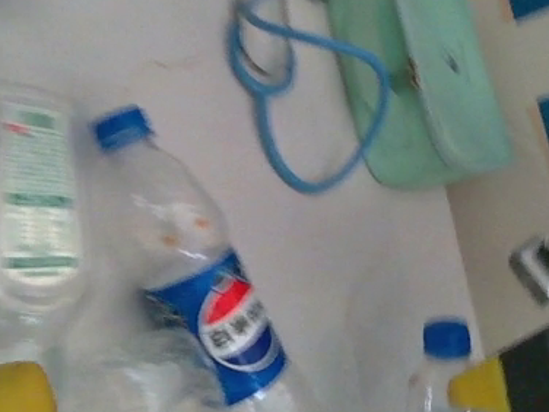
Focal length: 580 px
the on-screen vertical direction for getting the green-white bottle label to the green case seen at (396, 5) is up
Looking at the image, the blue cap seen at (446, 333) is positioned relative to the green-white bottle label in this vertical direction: down.
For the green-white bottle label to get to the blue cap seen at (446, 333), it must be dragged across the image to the right.
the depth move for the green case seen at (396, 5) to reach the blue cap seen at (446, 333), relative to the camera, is closer
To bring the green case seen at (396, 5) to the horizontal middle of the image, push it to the left.
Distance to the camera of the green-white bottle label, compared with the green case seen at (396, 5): closer.
